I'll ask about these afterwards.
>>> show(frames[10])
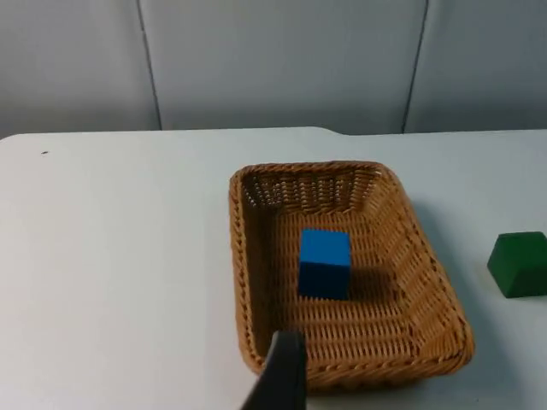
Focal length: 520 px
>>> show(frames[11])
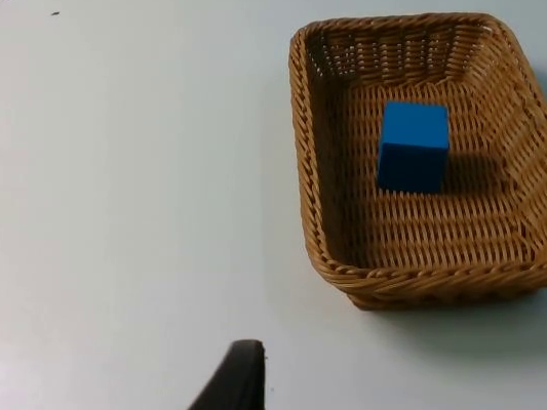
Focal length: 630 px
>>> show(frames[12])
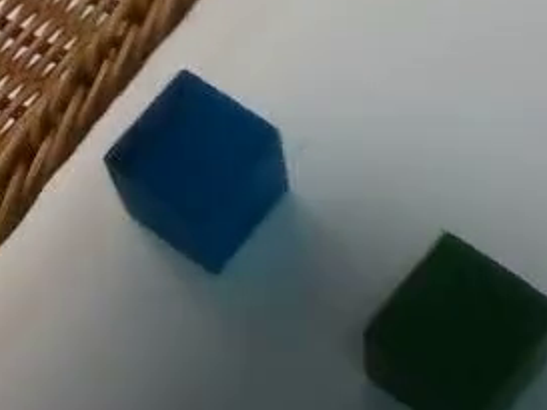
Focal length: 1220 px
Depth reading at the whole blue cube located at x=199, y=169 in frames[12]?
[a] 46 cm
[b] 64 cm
[a] 46 cm
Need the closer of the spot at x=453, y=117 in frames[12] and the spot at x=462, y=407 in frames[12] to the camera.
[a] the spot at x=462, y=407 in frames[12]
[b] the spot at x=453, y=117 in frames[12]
[a] the spot at x=462, y=407 in frames[12]
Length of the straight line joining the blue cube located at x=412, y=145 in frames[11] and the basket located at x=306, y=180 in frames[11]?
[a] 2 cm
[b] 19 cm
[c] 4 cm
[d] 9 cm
[d] 9 cm
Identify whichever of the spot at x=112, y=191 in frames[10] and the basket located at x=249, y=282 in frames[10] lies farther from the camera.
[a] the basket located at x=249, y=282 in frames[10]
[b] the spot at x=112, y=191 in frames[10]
[b] the spot at x=112, y=191 in frames[10]
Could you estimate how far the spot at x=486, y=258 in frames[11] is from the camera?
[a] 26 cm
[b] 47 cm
[b] 47 cm
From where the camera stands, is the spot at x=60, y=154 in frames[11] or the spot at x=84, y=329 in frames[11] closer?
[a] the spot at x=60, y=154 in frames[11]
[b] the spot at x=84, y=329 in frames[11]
[b] the spot at x=84, y=329 in frames[11]
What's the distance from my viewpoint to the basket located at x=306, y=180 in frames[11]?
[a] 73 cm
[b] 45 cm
[b] 45 cm
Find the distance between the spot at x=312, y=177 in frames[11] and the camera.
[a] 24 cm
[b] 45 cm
[b] 45 cm
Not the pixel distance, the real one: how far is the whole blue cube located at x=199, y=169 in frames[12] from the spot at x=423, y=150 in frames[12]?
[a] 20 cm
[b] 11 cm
[b] 11 cm
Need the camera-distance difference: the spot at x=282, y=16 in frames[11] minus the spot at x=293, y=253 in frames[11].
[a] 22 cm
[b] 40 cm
[a] 22 cm
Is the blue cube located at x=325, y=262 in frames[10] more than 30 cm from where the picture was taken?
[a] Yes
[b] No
[a] Yes
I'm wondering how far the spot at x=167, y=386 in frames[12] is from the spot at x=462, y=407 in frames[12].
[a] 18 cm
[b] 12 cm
[b] 12 cm
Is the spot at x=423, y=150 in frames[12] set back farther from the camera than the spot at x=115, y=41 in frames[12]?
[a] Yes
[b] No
[a] Yes
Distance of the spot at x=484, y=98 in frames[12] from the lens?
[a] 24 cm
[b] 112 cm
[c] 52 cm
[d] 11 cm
[c] 52 cm
